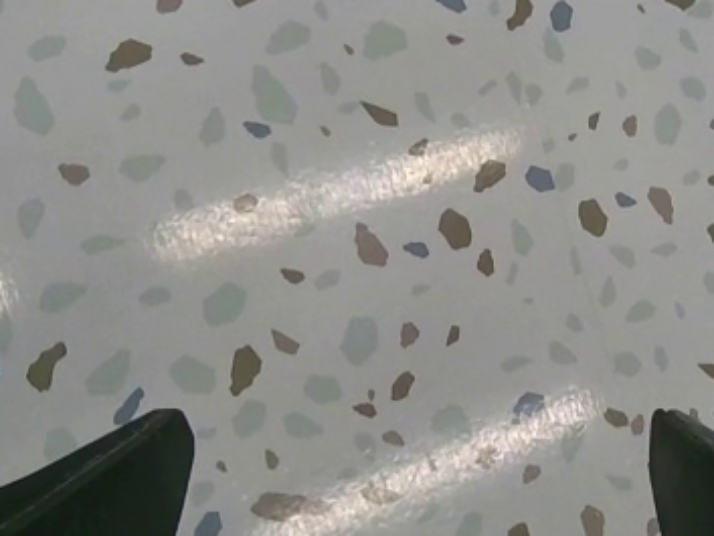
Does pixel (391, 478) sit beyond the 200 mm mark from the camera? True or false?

True

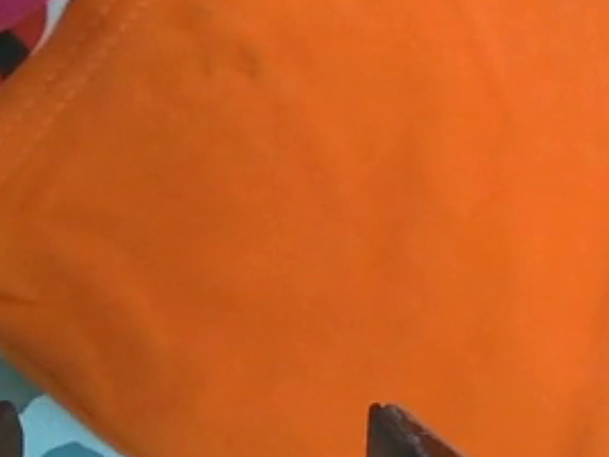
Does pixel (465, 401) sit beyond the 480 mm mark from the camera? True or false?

False

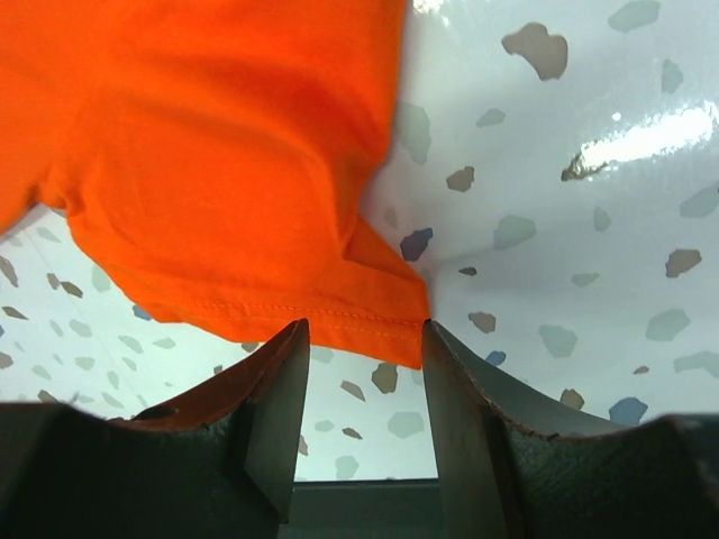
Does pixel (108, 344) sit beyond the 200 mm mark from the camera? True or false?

True

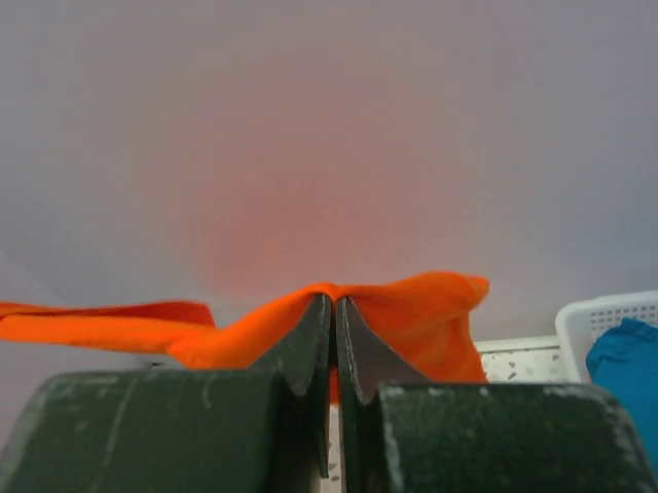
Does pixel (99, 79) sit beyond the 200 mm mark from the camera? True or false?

True

